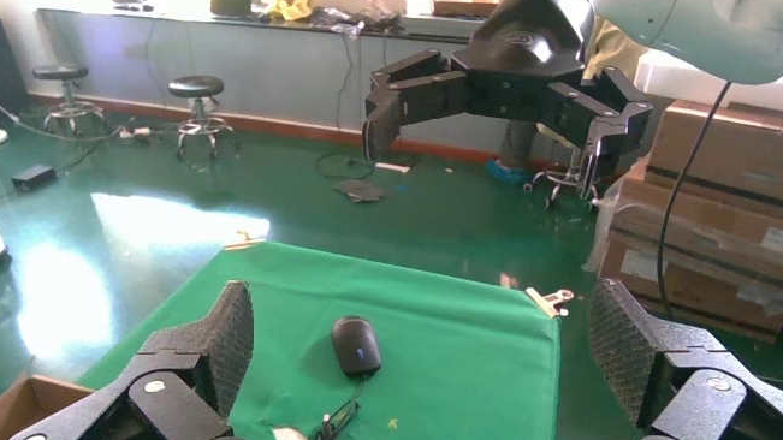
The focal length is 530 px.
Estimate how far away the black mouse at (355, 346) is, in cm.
74.0
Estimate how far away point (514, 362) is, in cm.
75.7
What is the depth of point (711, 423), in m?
0.09
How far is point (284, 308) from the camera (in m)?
0.83
